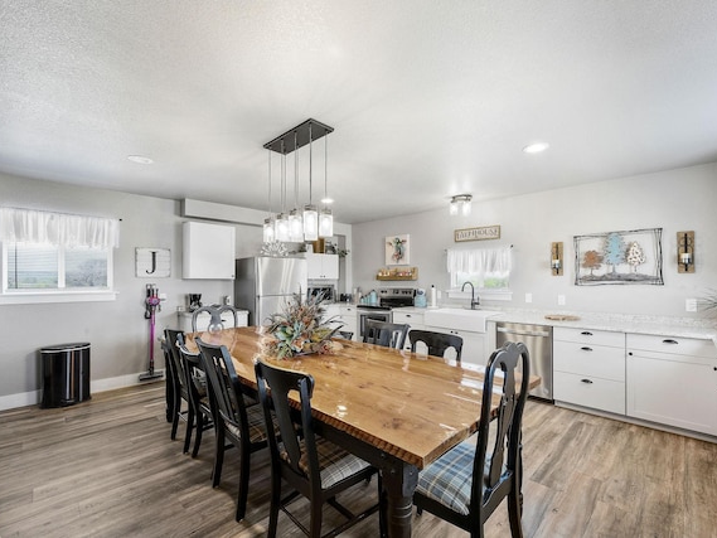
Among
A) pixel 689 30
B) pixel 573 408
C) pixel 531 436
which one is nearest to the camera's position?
pixel 689 30

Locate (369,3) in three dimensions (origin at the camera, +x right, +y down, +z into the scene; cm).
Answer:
(5, -102, 130)

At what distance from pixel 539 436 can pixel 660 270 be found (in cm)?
210

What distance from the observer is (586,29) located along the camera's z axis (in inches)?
55.5

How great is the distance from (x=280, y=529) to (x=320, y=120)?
2.42 meters

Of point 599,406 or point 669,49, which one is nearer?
point 669,49

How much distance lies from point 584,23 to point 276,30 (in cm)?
129

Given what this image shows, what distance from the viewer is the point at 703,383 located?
8.62 feet

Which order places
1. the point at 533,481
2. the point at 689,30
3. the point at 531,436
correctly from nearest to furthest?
the point at 689,30
the point at 533,481
the point at 531,436

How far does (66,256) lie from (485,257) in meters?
5.14

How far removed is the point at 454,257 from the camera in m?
4.97

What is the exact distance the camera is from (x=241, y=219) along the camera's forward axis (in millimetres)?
5126

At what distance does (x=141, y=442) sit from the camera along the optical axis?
283 centimetres

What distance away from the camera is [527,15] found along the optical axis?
1.34 m

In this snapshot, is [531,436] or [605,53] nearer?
[605,53]

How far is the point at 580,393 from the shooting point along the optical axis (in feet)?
10.8

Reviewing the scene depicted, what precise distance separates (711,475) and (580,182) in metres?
2.77

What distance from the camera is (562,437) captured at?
109 inches

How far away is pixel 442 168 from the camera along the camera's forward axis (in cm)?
324

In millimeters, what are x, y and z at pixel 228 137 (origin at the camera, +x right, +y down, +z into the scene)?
(-966, -983, 2580)

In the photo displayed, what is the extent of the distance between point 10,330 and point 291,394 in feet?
12.7

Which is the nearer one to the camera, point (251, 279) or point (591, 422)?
point (591, 422)

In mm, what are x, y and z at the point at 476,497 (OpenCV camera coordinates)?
(457, 874, 1284)
